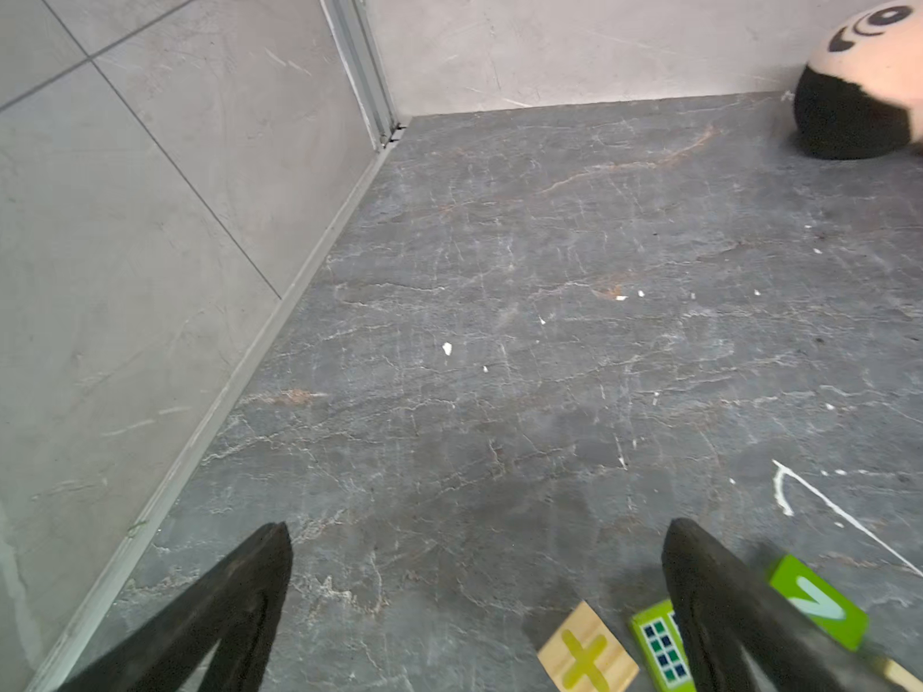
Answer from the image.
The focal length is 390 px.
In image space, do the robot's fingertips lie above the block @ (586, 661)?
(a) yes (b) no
a

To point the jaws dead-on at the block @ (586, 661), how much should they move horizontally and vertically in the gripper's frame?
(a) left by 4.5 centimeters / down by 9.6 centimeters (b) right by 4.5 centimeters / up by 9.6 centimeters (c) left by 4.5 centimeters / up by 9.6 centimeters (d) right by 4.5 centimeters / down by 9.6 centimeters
d

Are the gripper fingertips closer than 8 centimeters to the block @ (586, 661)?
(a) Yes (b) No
b

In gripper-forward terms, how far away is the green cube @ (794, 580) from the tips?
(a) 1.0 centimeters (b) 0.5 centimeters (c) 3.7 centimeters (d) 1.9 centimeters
c

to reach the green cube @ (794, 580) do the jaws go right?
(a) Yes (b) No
a

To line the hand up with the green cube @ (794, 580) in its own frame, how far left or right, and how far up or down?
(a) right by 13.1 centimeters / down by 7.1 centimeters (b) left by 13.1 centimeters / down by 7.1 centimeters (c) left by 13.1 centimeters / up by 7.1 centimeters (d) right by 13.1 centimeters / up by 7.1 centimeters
a

